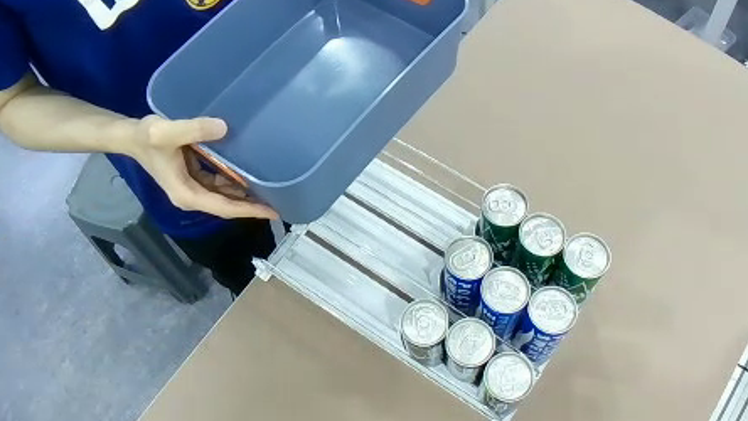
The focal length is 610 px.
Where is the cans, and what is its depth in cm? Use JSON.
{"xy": [504, 297], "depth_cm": 60.9}
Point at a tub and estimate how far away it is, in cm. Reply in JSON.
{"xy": [309, 73], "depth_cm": 62.3}
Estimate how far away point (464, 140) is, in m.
0.834
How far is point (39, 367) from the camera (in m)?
1.775
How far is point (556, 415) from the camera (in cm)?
69.9
